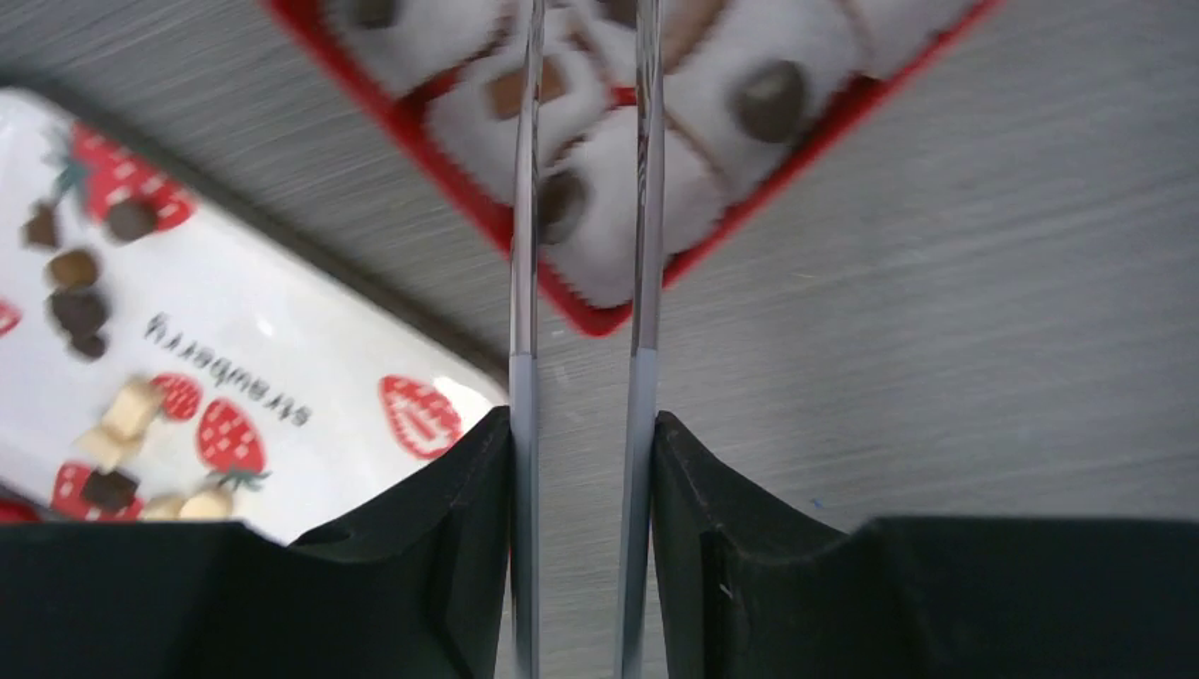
(1) width of the chocolate at (768, 102)?
Solution: 0.033 metres
(2) Estimate depth: the strawberry tray at (323, 396).
Solution: 0.364 metres
(3) What distance is the chocolate at (768, 102) from the camera at?
Solution: 0.274 metres
(4) Estimate the distance between the camera and the red box at (447, 173).
Solution: 0.272 metres
(5) Kindly provide the distance between the chocolate at (768, 102) and the red box at (447, 173).
Solution: 0.147 metres
